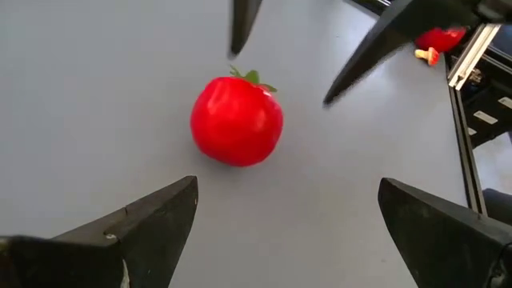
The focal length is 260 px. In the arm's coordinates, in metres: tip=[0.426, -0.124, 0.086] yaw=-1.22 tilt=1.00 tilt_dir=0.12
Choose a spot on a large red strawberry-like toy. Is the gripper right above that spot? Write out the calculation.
Large red strawberry-like toy: pixel (237, 113)
Spot straight below the gripper: (229, 244)
Error right in the image: about -0.015 m (measured parallel to the ground, though from here the point appears right of the landing spot)
Error up in the image: about 0.060 m
Image right, in the arm's axes = (cos(yaw), sin(yaw)) = (cos(-1.22), sin(-1.22)) = (0.344, -0.939)
Image up, in the arm's axes = (-sin(yaw), cos(yaw)) = (0.939, 0.344)
Move = error right * image right + error up * image up = -0.015 * (0.344, -0.939) + 0.060 * (0.939, 0.344) = (0.051, 0.035) m
Goal = tip + move = (0.426, -0.124) + (0.051, 0.035) = (0.477, -0.089) m
Distance to move = sqrt(0.051^2 + 0.035^2) = 0.062 m
Lined up (within 0.02 m)? 0.062 >= 0.02, so no
